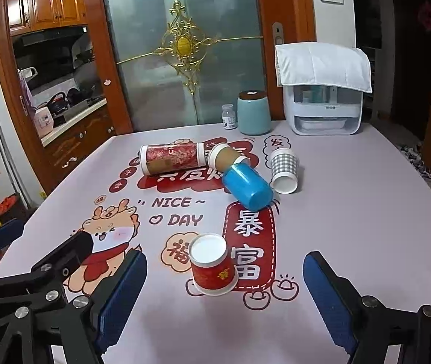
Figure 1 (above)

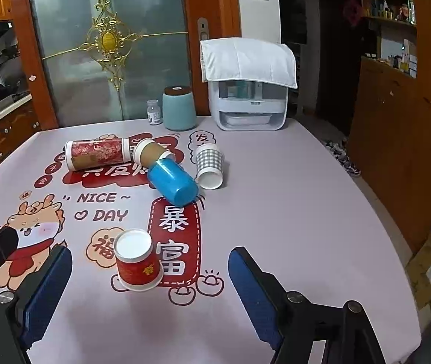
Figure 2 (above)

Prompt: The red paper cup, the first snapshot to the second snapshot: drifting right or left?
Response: Left.

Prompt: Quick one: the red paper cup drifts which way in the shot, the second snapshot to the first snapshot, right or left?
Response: Right.

